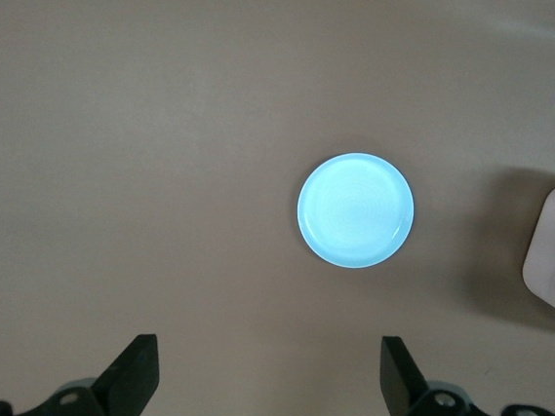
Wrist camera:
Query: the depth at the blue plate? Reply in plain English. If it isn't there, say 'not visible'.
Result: 61.4 centimetres or so.
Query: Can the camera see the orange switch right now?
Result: nope
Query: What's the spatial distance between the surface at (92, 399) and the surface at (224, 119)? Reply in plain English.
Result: Estimated: 55.0 centimetres.
